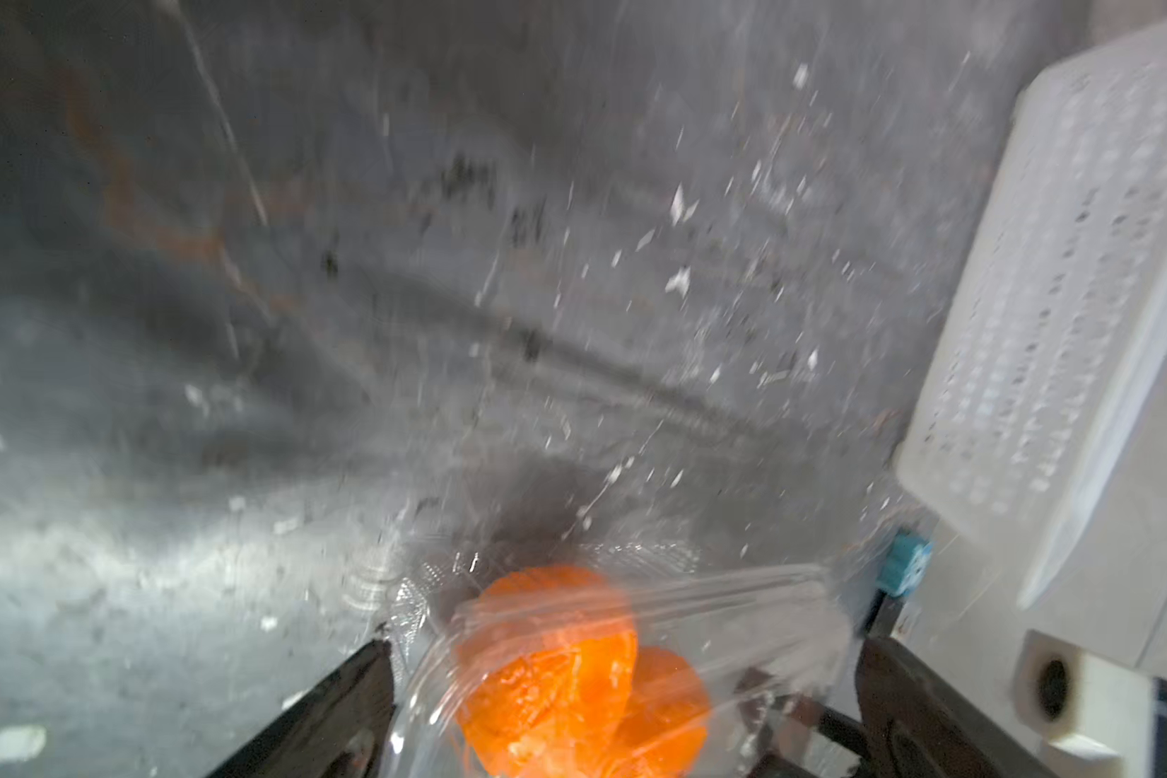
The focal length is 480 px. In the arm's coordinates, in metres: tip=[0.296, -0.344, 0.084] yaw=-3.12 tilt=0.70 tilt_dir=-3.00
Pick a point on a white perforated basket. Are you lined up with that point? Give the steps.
White perforated basket: at (1138, 125)
Where the gripper would land, going straight down: (475, 503)
Gap right in the image ≈ 0.356 m
Gap up in the image ≈ 0.114 m
Image right, in the arm's axes = (cos(yaw), sin(yaw)) = (cos(-3.12), sin(-3.12)) = (-1.000, -0.022)
Image up, in the arm's axes = (-sin(yaw), cos(yaw)) = (0.022, -1.000)
Move = gap right × image right + gap up × image up = 0.356 × (-1.000, -0.022) + 0.114 × (0.022, -1.000) = (-0.353, -0.122) m
Goal = tip + move = (0.296, -0.344) + (-0.353, -0.122) = (-0.057, -0.466) m
Distance to move = √((-0.353)² + (-0.122)²) = 0.373 m
Lined up (within 0.02 m)? 0.373 ≥ 0.02, so no
